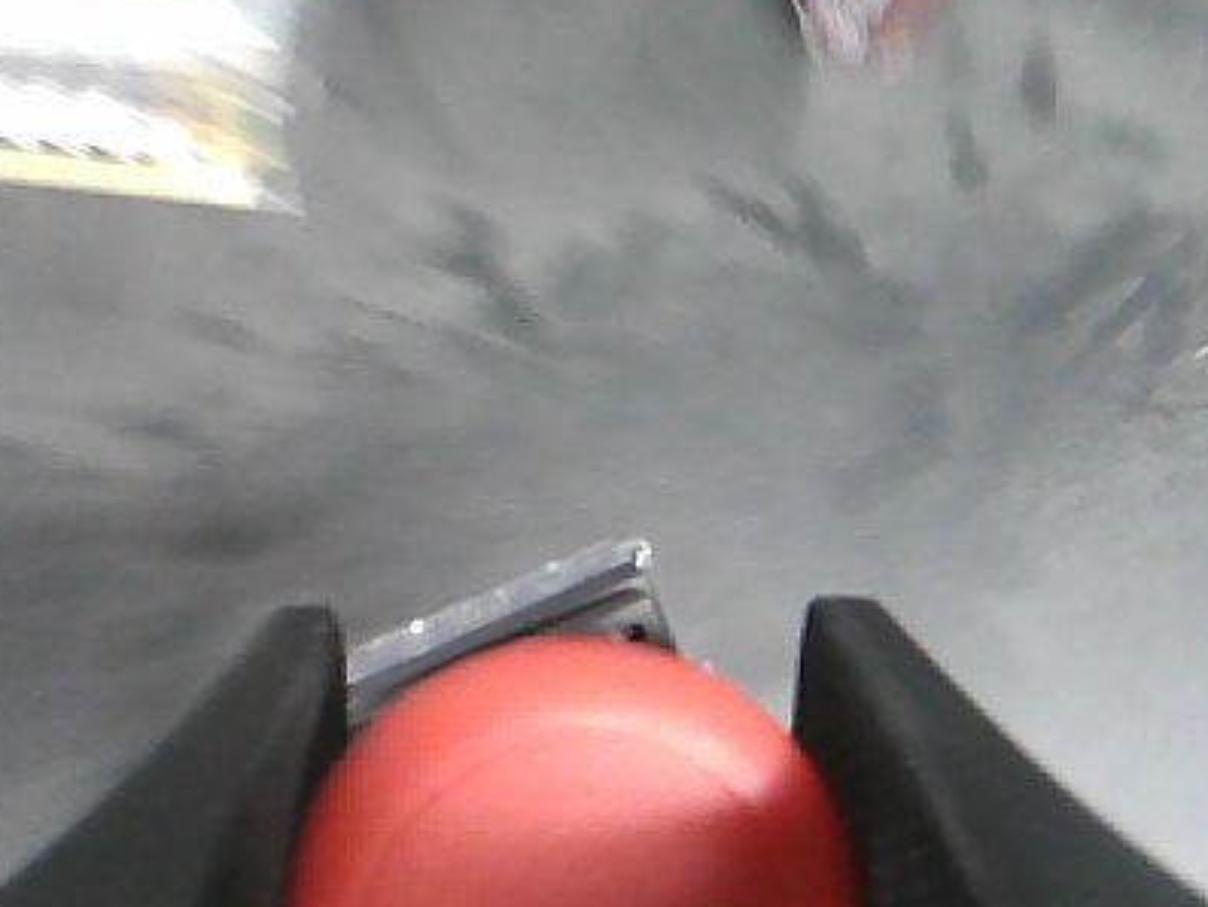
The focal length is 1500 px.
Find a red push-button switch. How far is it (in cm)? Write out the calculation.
Pixel: (576, 890)
Edges: (293, 881), (856, 881)
Size in pixels = 856 - 293 = 563 px
True size ≈ 3.6 cm
Distance = focal length * true size / size in pixels = 1500 * 3.6 / 563 = 9.6 cm
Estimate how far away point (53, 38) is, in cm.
29.4
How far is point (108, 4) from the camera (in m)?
0.299
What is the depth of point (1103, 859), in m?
0.082
